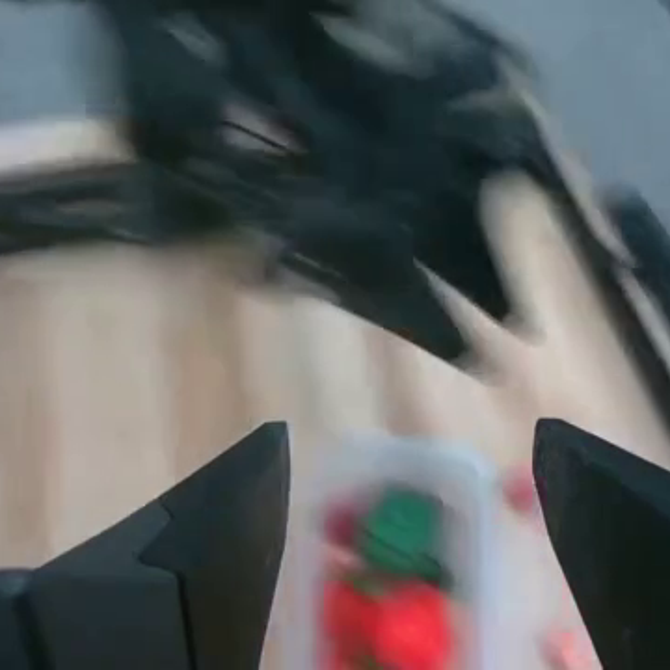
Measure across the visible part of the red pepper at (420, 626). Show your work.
Physical span ≈ 4.6 cm
Opposite edges: (375, 626), (449, 626)
Span in pixels = 449 - 375 = 74 px
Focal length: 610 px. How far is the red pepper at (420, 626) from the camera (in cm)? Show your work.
Depth = focal length · physical span / span in pixels = 610 · 4.6 / 74 = 37.9 cm
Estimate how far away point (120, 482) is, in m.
0.462
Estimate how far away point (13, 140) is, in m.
0.624
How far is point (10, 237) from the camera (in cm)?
56.0
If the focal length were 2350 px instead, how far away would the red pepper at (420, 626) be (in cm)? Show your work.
Depth = focal length · physical span / span in pixels = 2350 · 4.6 / 74 = 146.1 cm
